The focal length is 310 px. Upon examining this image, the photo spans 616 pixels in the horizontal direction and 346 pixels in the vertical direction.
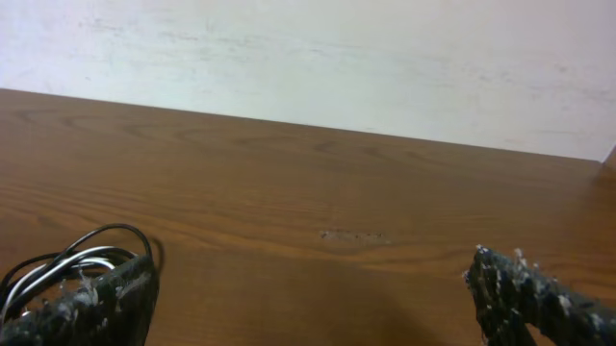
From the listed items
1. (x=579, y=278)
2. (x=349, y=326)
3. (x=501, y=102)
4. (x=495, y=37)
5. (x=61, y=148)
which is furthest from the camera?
(x=501, y=102)

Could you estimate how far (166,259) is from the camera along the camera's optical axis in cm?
30.0

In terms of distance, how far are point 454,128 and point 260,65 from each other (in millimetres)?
365

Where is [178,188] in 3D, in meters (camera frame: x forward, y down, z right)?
(0.395, 0.022, -0.160)

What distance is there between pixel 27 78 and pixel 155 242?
544 mm

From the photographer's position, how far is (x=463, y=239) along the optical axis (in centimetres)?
36.6

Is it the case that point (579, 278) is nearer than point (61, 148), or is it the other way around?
point (579, 278)

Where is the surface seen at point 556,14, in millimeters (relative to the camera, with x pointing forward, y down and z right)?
(471, -239, 383)

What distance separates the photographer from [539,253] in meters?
0.360

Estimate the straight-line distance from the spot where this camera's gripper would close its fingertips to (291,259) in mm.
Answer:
228

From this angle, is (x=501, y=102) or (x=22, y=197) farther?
(x=501, y=102)

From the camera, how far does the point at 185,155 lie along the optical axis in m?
0.464

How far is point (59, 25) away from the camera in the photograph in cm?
54.8

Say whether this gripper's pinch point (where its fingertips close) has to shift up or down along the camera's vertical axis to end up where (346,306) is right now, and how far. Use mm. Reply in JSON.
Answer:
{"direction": "down", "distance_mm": 85}

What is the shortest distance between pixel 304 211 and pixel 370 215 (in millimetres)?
81

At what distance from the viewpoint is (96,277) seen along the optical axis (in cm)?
27.5

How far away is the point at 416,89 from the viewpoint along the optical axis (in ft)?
1.763

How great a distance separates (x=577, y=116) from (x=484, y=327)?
0.637 meters

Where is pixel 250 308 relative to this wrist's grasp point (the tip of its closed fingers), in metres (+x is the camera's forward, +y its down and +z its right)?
(0.171, 0.082, -0.046)

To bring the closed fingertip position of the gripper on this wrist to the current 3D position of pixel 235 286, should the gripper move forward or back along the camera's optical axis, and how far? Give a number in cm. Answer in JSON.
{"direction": "forward", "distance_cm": 18.8}

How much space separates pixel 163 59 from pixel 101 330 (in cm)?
57.8

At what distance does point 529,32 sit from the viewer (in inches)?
18.99

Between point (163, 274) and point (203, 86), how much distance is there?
1.261ft

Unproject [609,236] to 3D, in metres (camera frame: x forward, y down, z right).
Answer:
(0.400, 0.084, 0.393)

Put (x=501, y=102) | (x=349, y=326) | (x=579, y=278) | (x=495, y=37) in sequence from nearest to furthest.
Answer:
(x=349, y=326), (x=579, y=278), (x=495, y=37), (x=501, y=102)

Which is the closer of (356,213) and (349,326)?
(349,326)

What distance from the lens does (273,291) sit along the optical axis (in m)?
0.282
